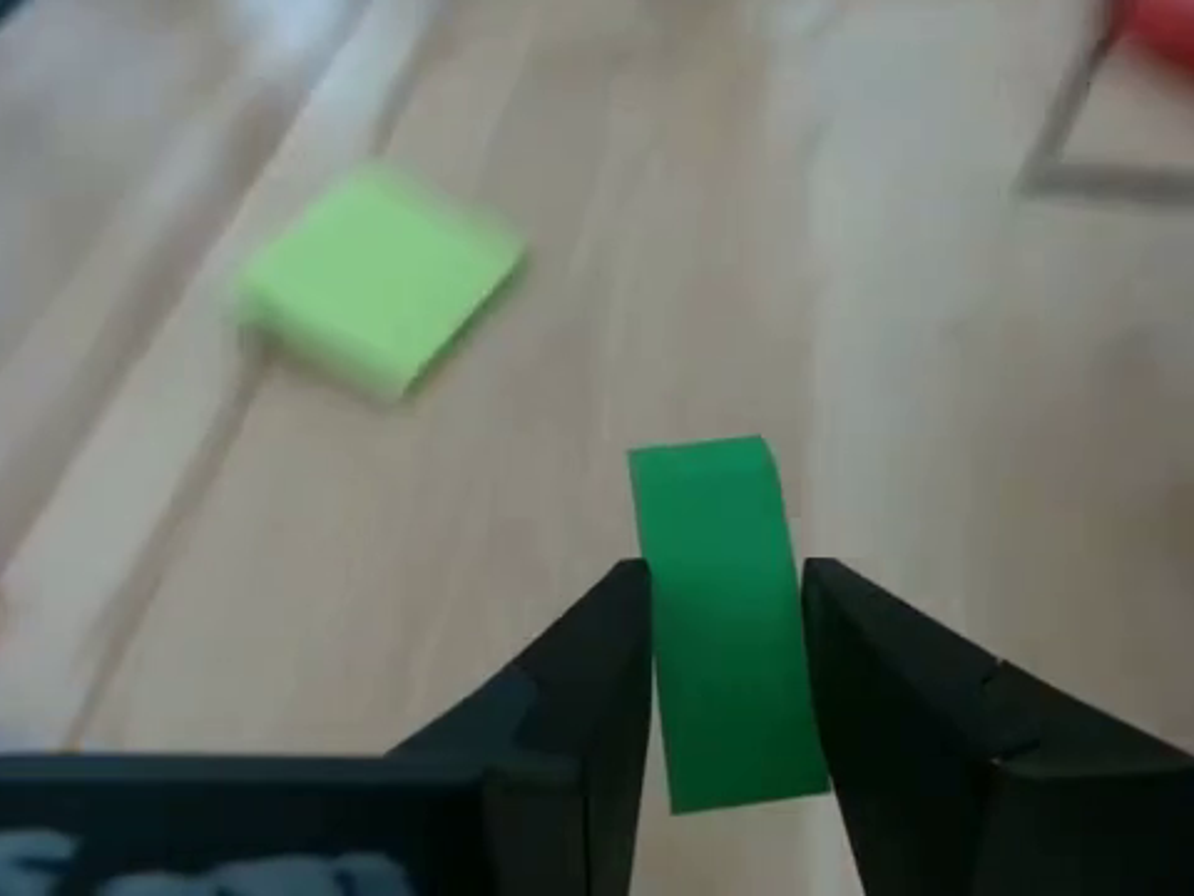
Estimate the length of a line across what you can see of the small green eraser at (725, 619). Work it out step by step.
Physical size ≈ 4.7 cm
Edge pixels: (701, 442), (750, 802)
Apparent size = √((750 − 701)² + (802 − 442)²) = 363 px
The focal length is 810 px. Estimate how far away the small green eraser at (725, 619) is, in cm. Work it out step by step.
Distance = focal length × physical size ÷ apparent size = 810 × 4.7 ÷ 363 = 10.5 cm
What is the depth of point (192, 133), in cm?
36.1
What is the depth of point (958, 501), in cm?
24.8
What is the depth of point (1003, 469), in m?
0.26
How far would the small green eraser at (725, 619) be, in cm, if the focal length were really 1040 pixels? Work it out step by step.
Distance = focal length × physical size ÷ apparent size = 1040 × 4.7 ÷ 363 = 13.5 cm
